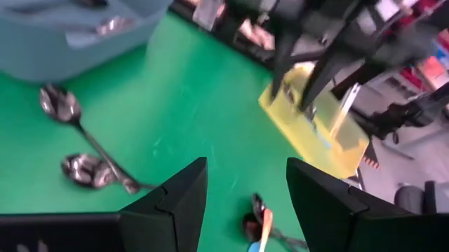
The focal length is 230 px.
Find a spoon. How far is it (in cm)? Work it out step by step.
Pixel: (86, 170)
Edges: (84, 186), (94, 156)
Span in pixels = √((94 - 84)² + (186 - 156)²) = 32 px
Real span ≈ 3.6 cm
Distance from the camera = focal length × real span / span in pixels = 230 × 3.6 / 32 = 25.9 cm
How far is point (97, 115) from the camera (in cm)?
30.6
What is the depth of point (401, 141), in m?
3.069
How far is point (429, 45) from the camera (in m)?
0.203
